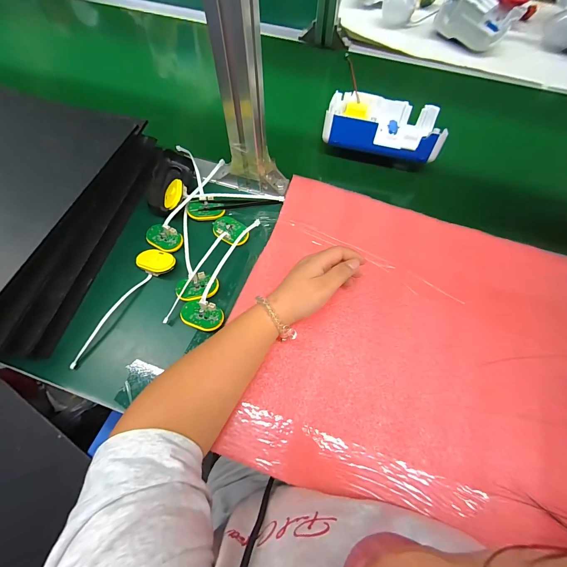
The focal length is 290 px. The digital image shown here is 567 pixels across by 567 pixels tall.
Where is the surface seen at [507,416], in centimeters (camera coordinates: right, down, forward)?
(25.0, 14.9, 32.3)

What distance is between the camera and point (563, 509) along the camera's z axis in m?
0.28

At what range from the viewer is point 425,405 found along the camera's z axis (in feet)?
1.07

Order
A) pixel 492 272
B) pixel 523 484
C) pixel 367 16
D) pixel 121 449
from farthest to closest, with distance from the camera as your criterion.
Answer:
pixel 367 16 → pixel 492 272 → pixel 523 484 → pixel 121 449

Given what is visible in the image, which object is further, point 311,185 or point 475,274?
point 311,185

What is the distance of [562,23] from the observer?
628mm

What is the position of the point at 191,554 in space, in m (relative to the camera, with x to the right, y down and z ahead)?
(-0.062, 0.182, 0.194)

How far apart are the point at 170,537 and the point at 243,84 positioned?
1.336 ft

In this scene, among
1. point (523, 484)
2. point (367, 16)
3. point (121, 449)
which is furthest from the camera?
point (367, 16)

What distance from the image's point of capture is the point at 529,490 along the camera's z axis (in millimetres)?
291

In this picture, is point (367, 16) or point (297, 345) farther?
point (367, 16)

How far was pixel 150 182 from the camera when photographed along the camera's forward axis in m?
0.45

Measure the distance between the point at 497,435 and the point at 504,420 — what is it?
0.02 meters

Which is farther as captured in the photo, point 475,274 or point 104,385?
point 475,274

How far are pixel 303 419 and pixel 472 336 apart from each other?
233 mm

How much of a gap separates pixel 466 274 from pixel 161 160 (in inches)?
18.89

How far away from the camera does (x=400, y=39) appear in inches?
27.95

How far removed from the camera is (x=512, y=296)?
1.247ft

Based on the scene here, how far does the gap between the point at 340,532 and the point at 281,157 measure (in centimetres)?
90.1

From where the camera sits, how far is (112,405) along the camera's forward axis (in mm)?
334

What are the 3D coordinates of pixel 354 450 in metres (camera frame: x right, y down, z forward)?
(0.076, 0.178, 0.307)

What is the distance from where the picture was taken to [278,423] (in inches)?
12.53

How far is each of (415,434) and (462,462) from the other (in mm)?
53
